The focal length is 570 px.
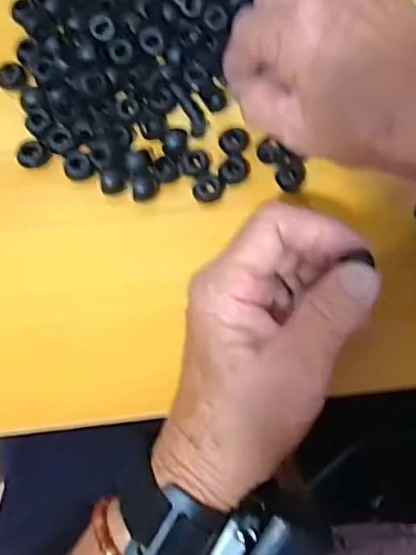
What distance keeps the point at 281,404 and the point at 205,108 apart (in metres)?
0.188

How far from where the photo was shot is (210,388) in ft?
0.802

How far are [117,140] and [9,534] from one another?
0.812ft

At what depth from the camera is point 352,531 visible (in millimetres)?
383

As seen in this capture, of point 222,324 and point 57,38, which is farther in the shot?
point 57,38

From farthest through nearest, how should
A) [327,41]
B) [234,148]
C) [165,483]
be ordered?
1. [234,148]
2. [165,483]
3. [327,41]

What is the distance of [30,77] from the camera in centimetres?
33.9

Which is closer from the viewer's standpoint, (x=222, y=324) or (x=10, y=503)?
(x=222, y=324)

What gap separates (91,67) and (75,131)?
0.038 meters

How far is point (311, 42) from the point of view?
0.229 metres

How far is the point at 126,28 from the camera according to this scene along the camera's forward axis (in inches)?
12.97

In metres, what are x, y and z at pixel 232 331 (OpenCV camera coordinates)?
(0.011, 0.022, 0.246)

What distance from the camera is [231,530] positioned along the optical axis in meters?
0.267

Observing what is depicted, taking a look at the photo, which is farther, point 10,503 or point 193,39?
point 10,503

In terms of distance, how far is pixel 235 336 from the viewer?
0.246 metres

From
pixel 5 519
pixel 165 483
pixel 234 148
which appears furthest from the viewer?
pixel 5 519

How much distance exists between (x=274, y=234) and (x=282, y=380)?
0.200 feet

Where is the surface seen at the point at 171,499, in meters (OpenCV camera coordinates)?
(-0.015, 0.091, 0.248)

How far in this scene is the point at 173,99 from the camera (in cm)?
33.6

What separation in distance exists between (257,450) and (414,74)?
17.1 cm

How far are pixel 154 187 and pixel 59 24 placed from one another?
0.122 meters

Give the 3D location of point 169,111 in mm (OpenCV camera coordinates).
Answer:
(-24, -102, 338)

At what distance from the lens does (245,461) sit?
247mm
